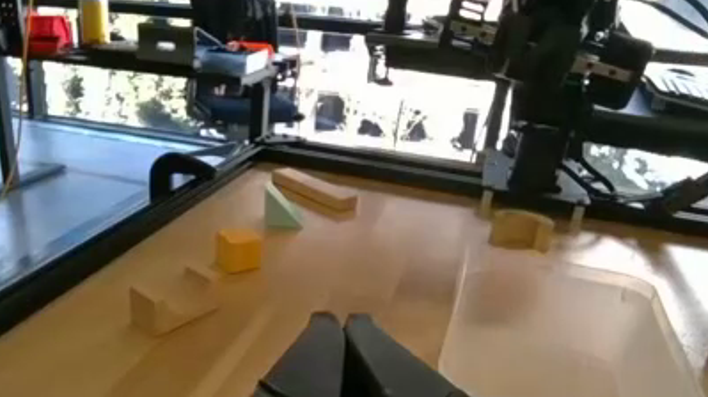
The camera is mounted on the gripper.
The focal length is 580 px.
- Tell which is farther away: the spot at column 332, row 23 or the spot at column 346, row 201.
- The spot at column 332, row 23.
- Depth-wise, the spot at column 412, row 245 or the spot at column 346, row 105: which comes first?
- The spot at column 412, row 245.
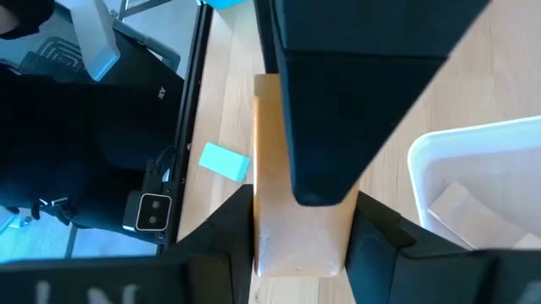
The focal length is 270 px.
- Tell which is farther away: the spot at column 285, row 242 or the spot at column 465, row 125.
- The spot at column 465, row 125.
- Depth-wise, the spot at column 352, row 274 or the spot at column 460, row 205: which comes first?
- The spot at column 352, row 274.
